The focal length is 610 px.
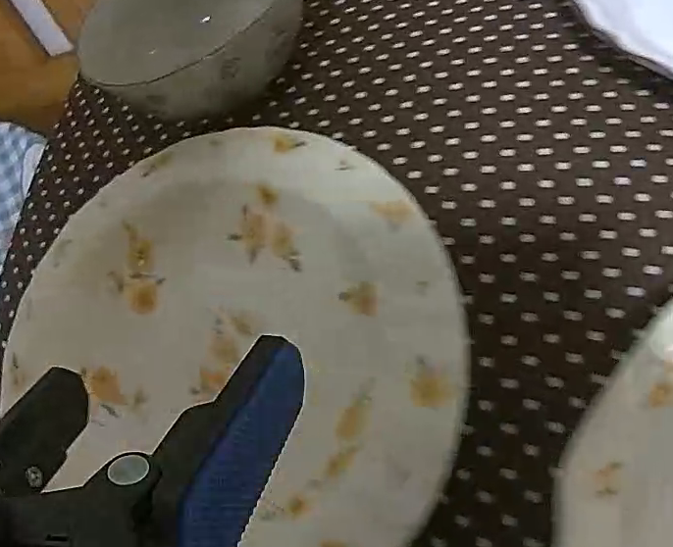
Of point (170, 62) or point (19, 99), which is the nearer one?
point (170, 62)

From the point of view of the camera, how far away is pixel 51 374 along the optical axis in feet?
0.490

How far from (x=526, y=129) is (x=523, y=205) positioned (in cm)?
4.0

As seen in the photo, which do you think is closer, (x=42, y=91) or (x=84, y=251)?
(x=84, y=251)

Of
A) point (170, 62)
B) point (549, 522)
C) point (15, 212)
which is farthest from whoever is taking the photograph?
point (15, 212)

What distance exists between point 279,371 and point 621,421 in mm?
105

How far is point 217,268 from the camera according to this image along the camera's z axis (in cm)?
26.3

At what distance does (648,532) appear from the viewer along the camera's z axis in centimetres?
16.0

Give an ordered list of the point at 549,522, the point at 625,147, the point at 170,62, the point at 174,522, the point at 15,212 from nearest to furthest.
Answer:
1. the point at 174,522
2. the point at 549,522
3. the point at 625,147
4. the point at 170,62
5. the point at 15,212

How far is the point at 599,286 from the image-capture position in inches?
8.52

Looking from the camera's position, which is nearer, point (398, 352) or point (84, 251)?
point (398, 352)

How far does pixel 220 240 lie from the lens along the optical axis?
0.265m

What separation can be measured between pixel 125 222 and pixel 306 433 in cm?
12.7

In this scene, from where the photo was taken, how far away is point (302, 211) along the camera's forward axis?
0.242 m

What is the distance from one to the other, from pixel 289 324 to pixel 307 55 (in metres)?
0.160

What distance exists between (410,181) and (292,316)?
7.9 cm

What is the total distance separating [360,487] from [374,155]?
0.153 m

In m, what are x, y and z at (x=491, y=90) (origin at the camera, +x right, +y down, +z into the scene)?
(0.072, -0.087, 0.271)

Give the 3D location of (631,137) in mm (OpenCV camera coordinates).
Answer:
(128, -59, 238)

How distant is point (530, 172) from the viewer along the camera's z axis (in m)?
0.247

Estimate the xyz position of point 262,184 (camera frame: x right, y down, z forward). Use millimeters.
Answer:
(-32, -36, 252)

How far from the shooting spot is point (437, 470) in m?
0.176

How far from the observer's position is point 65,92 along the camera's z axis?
78.3cm
